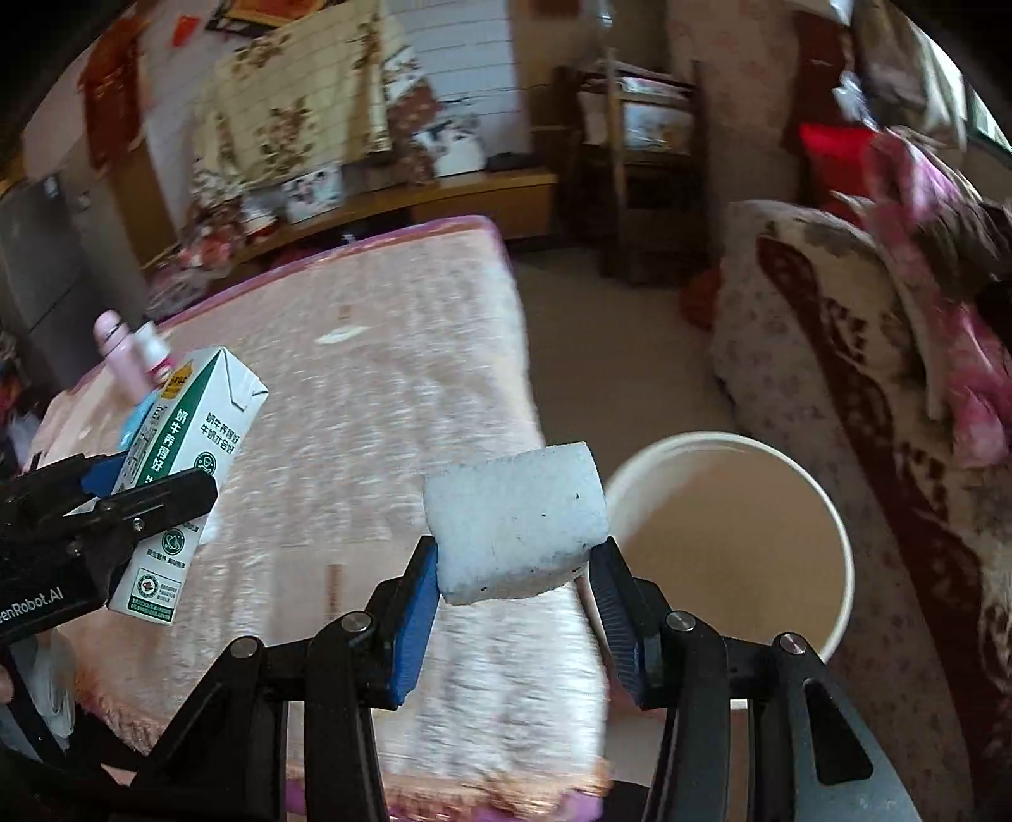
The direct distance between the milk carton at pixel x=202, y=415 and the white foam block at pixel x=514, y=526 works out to 123 mm.
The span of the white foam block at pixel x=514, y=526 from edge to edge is 49 mm.
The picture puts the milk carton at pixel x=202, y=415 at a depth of 114 mm.
